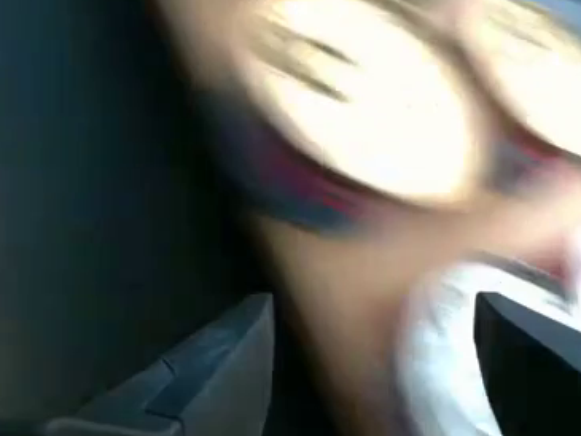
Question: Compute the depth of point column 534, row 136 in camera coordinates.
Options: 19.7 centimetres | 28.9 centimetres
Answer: 19.7 centimetres

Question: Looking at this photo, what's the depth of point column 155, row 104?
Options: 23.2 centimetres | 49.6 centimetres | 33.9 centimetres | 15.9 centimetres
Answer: 23.2 centimetres

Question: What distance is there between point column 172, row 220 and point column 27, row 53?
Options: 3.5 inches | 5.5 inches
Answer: 3.5 inches

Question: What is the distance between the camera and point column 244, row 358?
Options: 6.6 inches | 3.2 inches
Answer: 3.2 inches

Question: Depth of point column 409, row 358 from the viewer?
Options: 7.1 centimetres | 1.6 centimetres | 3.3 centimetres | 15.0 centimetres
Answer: 15.0 centimetres

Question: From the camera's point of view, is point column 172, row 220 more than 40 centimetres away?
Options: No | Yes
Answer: No

